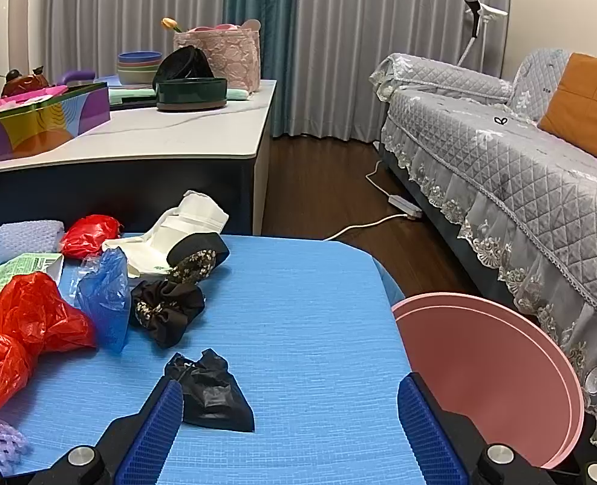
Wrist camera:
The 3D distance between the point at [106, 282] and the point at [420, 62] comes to 1.743 meters.
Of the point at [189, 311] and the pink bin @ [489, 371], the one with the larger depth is the pink bin @ [489, 371].
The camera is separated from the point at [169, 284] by 0.287 meters.
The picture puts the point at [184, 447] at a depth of 0.199 meters.
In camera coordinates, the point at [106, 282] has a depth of 0.231 meters.
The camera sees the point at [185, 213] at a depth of 0.398 meters.
